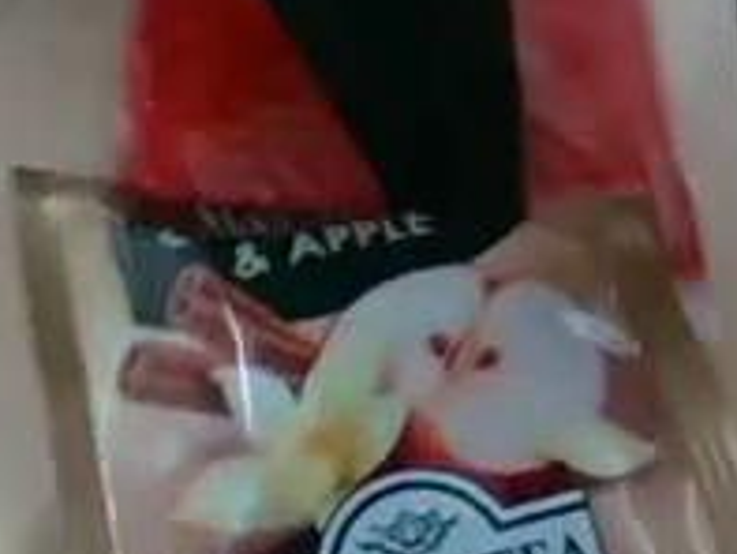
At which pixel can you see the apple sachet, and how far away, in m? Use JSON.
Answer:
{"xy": [405, 454], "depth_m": 0.107}

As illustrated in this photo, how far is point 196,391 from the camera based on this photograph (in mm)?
111

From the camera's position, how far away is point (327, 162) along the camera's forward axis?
0.397 ft

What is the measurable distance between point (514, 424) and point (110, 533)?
3.7cm

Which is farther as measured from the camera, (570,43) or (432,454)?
(570,43)

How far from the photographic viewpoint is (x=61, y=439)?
0.361 ft

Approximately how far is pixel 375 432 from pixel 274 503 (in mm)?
11

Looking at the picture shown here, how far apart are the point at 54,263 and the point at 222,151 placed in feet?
0.066

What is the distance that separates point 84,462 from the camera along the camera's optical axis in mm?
108

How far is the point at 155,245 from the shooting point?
11.8 centimetres

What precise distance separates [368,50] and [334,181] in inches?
0.85

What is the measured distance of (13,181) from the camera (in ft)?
0.411

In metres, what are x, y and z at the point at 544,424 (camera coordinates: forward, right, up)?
(0.108, 0.015, -0.013)

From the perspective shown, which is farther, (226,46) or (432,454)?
(226,46)

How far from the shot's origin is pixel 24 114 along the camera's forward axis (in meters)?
0.134

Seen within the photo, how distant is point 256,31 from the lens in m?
0.131

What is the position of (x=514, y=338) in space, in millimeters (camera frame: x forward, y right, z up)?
(112, 13, -6)

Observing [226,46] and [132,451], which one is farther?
[226,46]
